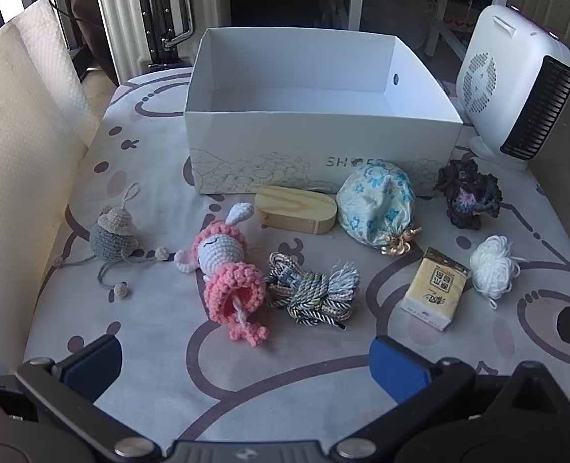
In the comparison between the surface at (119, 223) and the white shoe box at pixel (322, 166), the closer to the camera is the surface at (119, 223).
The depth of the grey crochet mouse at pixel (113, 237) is 35.4 centimetres.
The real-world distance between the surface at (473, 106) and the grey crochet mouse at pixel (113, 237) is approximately 59.0 centimetres.
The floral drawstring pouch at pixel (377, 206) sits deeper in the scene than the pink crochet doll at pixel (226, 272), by 8.3 centimetres.
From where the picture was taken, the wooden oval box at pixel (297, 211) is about 40.4 centimetres away.
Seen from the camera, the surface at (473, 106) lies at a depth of 56.7 centimetres.
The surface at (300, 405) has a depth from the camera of 29.8 centimetres.
